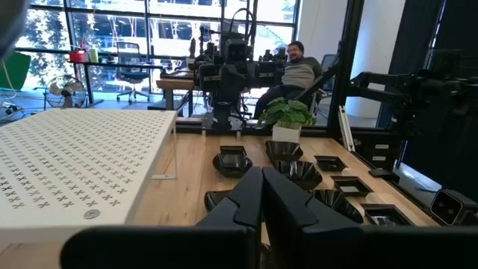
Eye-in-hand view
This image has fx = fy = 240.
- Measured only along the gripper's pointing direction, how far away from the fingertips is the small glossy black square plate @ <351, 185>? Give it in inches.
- roughly 13 in
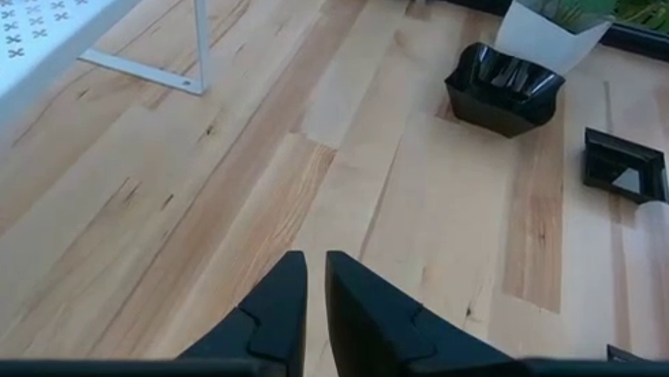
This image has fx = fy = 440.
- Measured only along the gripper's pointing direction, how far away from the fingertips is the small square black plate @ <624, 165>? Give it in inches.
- roughly 10 in
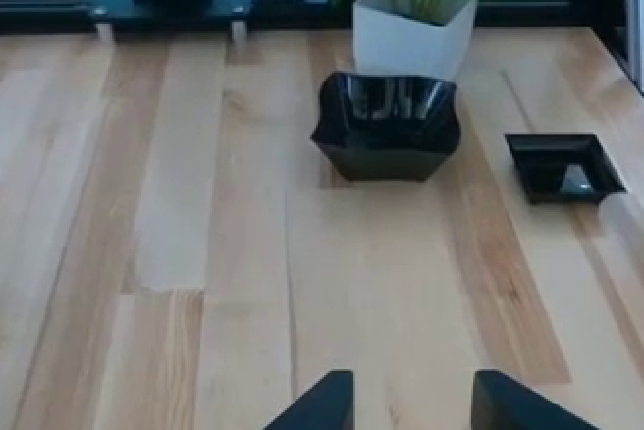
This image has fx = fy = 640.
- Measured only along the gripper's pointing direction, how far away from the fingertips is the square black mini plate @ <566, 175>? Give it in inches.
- roughly 12 in
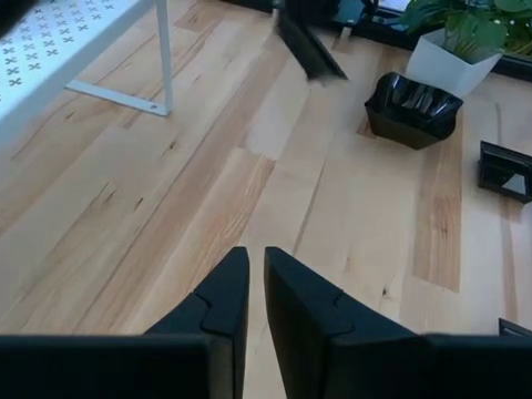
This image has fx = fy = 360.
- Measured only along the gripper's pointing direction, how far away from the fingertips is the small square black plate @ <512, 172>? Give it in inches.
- roughly 10 in
